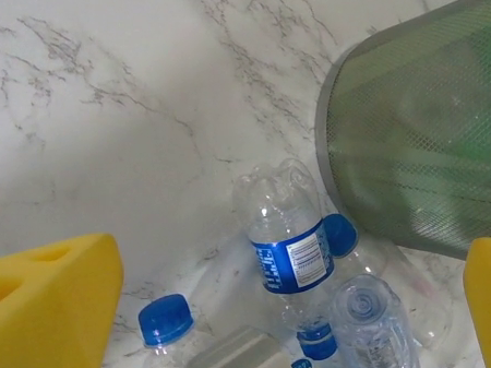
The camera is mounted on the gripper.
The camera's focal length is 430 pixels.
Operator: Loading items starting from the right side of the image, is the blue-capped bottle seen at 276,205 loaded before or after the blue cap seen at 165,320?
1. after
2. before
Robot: 2
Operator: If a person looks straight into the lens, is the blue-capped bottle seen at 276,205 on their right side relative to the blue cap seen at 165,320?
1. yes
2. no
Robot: 2
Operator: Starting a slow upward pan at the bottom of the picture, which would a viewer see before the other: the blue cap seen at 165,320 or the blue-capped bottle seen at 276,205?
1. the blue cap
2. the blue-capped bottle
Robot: 1
